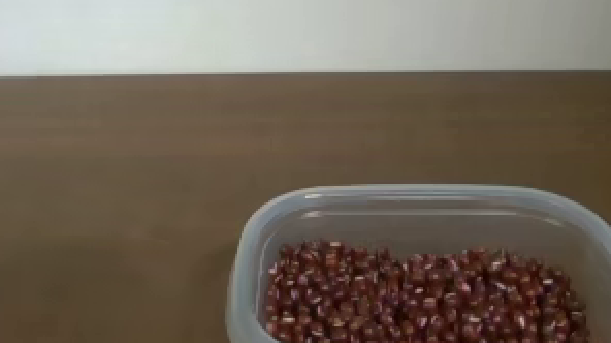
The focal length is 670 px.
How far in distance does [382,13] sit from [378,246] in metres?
0.325

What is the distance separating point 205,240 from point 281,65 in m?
0.260

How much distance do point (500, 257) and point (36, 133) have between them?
0.383m

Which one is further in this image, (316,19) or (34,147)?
(316,19)

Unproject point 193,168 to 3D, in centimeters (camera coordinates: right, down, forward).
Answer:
(-8.1, -0.3, 48.1)

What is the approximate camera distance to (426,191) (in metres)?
0.318

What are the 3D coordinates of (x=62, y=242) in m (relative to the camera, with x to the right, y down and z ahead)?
(-0.148, 0.043, 0.408)

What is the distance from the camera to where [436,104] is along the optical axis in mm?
564

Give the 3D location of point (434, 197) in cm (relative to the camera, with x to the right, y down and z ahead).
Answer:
(6.0, 1.2, 31.5)

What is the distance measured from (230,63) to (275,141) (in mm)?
144

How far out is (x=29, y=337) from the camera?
0.341m

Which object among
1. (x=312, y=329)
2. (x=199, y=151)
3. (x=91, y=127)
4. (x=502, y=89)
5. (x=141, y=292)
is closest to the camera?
(x=312, y=329)

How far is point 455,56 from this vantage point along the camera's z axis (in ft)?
2.018

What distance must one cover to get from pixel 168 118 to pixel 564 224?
344 millimetres

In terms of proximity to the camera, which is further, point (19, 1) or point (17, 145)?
point (19, 1)

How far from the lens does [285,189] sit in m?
0.457

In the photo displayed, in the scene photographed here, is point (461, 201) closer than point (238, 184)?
Yes

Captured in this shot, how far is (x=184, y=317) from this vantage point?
13.88 inches

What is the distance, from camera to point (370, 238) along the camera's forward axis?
1.057 feet

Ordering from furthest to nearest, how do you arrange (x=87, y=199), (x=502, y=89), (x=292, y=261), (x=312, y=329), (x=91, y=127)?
(x=502, y=89) > (x=91, y=127) > (x=87, y=199) > (x=292, y=261) > (x=312, y=329)

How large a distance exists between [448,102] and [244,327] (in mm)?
372

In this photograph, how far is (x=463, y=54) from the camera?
61.5 cm

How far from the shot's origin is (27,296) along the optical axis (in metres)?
0.368
